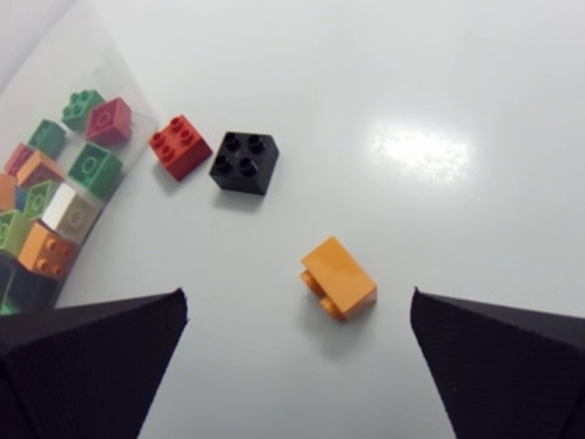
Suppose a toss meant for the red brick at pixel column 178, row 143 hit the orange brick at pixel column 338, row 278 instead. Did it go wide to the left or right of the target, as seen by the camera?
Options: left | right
right
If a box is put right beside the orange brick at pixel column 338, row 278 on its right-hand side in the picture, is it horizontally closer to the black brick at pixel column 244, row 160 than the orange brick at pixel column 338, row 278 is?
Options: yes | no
no
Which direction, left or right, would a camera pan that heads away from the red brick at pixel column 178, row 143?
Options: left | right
right
